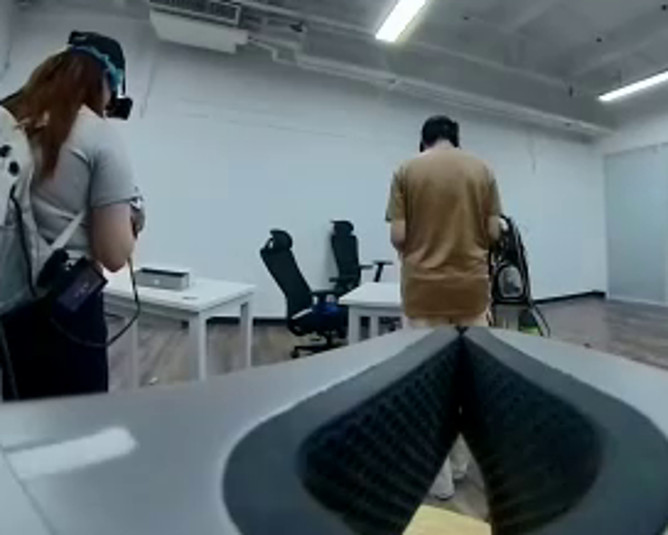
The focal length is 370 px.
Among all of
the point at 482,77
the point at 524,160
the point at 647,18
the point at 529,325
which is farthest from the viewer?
the point at 524,160

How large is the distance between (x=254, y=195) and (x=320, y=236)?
518 mm

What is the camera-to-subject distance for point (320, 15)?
6.875 feet

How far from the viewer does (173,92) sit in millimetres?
2423

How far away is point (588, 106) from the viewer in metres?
2.418

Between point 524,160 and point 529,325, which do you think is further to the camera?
point 524,160

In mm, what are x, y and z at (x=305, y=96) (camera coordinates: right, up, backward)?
(-251, 1160, -2499)

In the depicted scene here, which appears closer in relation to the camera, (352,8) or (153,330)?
(352,8)

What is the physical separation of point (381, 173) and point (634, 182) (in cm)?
209.9

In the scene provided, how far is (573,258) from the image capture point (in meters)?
2.766

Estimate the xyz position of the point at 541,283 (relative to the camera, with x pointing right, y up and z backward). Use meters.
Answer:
(1.647, -0.206, -2.770)

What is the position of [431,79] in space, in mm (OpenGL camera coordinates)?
(619, 1293, -2306)

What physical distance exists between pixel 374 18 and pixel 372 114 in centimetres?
68.6

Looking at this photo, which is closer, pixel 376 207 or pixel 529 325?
pixel 529 325

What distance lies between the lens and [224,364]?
79.65 inches

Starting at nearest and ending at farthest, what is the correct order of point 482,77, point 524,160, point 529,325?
point 529,325 → point 482,77 → point 524,160

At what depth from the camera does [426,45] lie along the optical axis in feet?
6.855

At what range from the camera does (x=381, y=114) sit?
2.548 m

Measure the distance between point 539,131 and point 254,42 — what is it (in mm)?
2345

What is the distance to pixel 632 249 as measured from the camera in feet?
7.849

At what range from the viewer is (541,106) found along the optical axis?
7.833ft

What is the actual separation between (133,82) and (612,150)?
12.503 feet

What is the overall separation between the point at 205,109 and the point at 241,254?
987 millimetres
